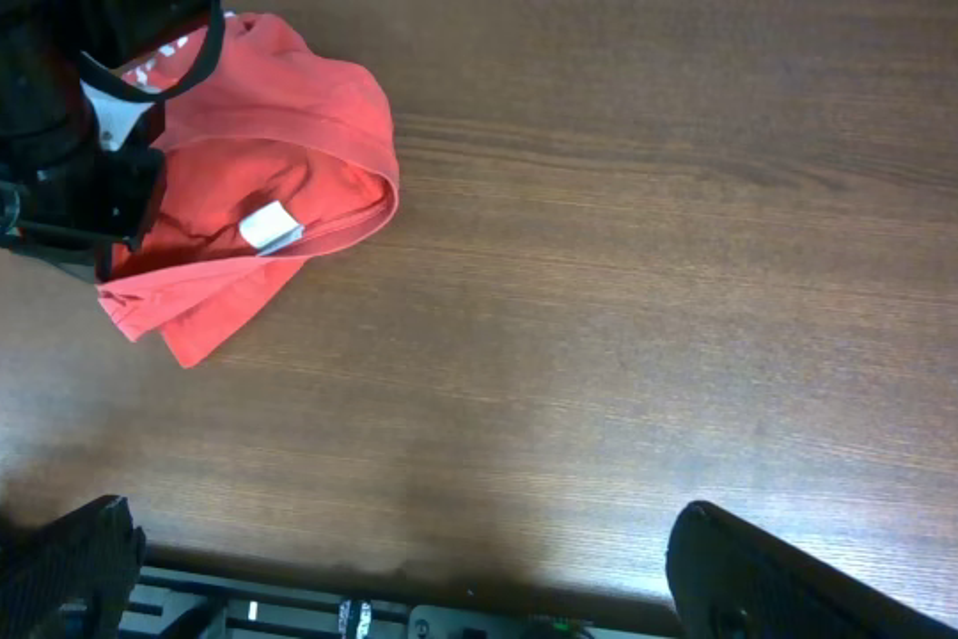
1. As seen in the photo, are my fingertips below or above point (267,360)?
below
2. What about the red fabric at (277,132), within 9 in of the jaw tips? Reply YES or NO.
NO
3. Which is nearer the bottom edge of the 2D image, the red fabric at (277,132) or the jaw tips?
the jaw tips
